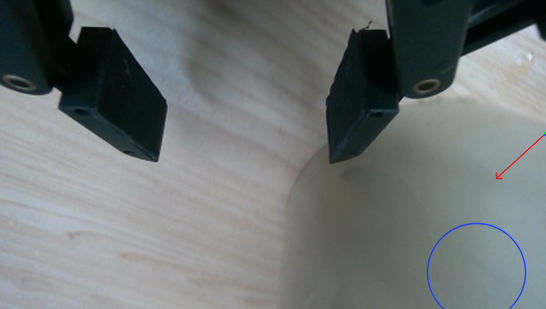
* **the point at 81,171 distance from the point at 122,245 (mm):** 53
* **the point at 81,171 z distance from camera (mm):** 145
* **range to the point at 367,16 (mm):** 102
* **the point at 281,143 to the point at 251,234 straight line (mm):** 61
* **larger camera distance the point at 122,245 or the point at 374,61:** point at 122,245
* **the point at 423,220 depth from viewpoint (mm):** 70
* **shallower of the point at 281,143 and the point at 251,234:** point at 281,143
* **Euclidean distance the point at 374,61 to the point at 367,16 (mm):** 45
